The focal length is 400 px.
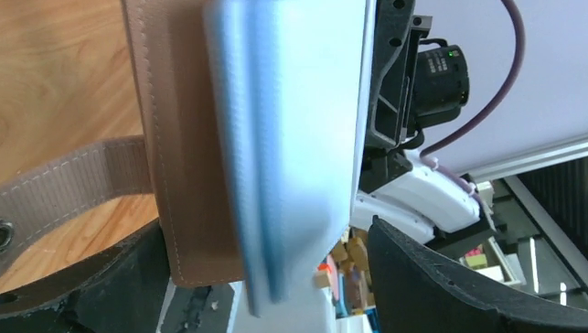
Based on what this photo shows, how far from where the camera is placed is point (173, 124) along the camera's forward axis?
0.316 feet

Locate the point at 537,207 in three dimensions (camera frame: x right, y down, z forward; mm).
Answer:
(2956, 499, 4911)

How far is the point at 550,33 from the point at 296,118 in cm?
74.0

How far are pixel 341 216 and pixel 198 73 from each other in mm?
61

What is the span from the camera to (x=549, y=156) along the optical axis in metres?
0.76

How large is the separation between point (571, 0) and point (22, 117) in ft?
2.49

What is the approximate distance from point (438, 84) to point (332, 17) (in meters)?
0.28

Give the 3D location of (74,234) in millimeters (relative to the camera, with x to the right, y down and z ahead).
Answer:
(-153, 47, 265)

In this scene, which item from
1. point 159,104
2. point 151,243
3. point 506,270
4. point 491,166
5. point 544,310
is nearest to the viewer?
point 544,310

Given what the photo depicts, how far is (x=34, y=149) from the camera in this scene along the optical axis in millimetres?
253

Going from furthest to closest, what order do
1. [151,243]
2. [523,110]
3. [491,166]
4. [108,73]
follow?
[491,166], [523,110], [108,73], [151,243]

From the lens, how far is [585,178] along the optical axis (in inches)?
160.03

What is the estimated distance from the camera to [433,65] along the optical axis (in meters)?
0.34

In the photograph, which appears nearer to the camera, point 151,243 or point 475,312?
point 475,312

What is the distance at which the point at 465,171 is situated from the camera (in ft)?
2.64

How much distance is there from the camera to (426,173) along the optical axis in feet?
1.53

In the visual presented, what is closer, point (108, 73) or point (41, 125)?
point (41, 125)

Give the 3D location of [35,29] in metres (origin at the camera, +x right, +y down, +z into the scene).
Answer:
(-0.192, -0.102, 0.285)

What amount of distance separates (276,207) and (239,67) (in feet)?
0.12

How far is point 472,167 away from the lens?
80.0cm

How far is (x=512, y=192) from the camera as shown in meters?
5.13

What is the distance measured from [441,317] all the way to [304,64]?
0.205ft

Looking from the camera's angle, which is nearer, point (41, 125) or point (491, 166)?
point (41, 125)
